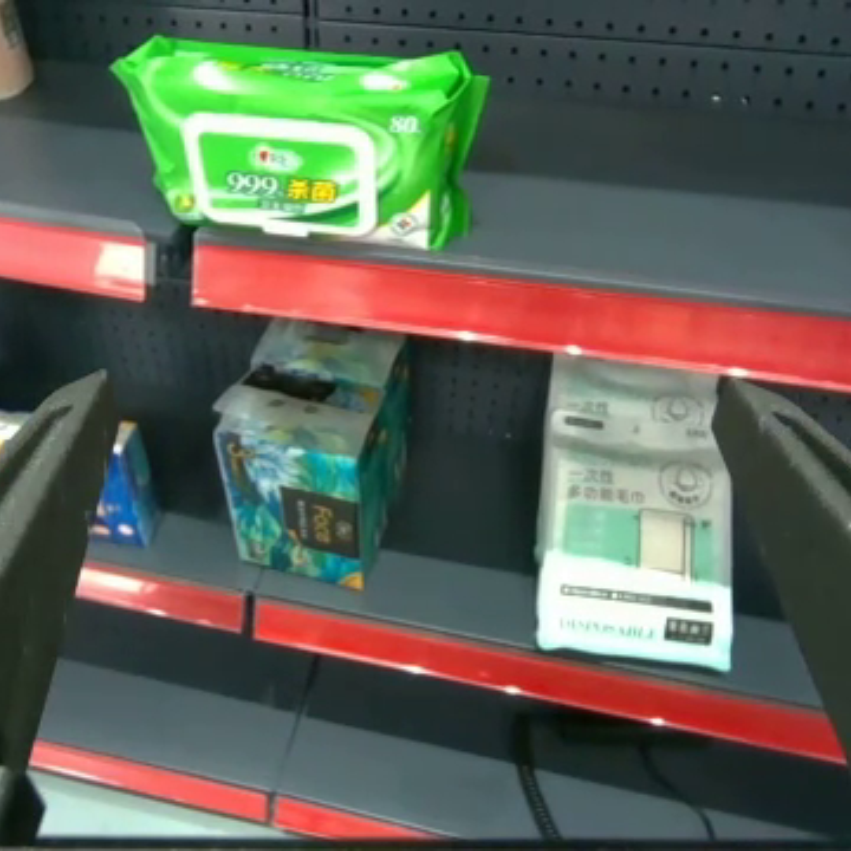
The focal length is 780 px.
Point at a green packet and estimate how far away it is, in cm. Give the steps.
Position in the image: (308, 143)
Edge pixels: (146, 133), (467, 151)
Size in the image = √((467 − 146)² + (151 − 133)²) = 322 px
Actual size ≈ 18.7 cm
Depth = focal length × actual size ÷ size in the image = 780 × 18.7 ÷ 322 = 45.3 cm
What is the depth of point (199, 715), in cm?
100.6
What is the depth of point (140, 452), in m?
0.738
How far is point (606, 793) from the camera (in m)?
0.965
